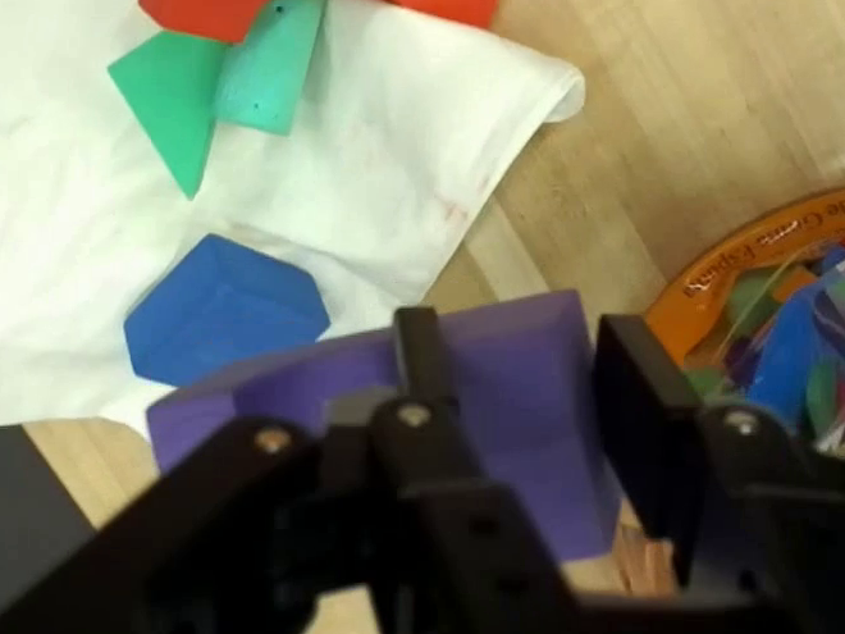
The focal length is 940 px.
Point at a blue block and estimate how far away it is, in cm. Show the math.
Location: (233, 309)
Edges: (125, 335), (306, 273)
Apparent span = sqrt((306 - 125)^2 + (335 - 273)^2) = 191 px
Real span: about 9.8 cm
Distance = focal length * real span / apparent span = 940 * 9.8 / 191 = 48.2 cm
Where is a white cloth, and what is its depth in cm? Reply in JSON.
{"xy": [23, 219], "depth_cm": 47.9}
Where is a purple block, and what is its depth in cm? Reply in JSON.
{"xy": [517, 341], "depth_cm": 15.3}
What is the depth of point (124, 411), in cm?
55.8
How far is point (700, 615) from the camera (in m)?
0.09
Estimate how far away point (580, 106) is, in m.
0.42
